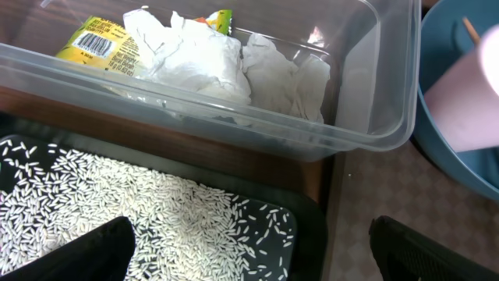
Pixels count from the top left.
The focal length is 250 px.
Pick false or true: in the wrist camera view, the gripper is to the left of the pink cup at pixel (x=461, y=97).
(A) false
(B) true
Answer: B
If you ran np.fliplr on the photo, which side would the blue plate at pixel (x=437, y=30) appear on, right or left?
(A) right
(B) left
Answer: B
